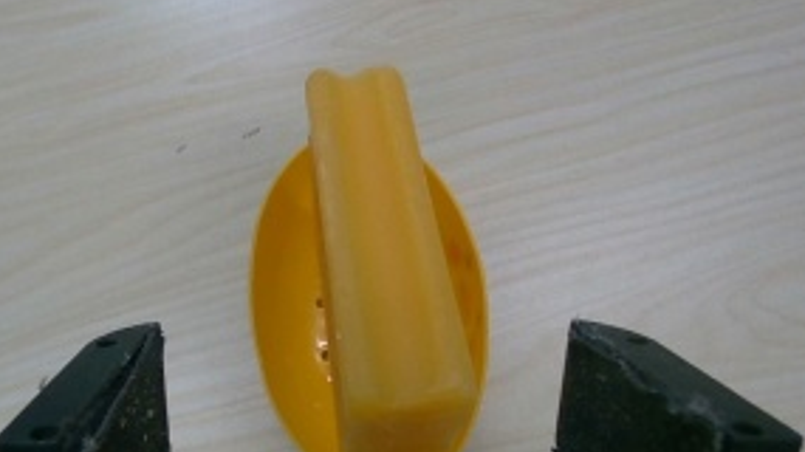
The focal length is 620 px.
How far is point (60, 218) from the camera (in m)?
0.272
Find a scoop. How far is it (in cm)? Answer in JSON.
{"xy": [396, 371], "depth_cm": 13.5}
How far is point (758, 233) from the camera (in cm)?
25.7
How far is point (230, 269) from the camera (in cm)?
26.1
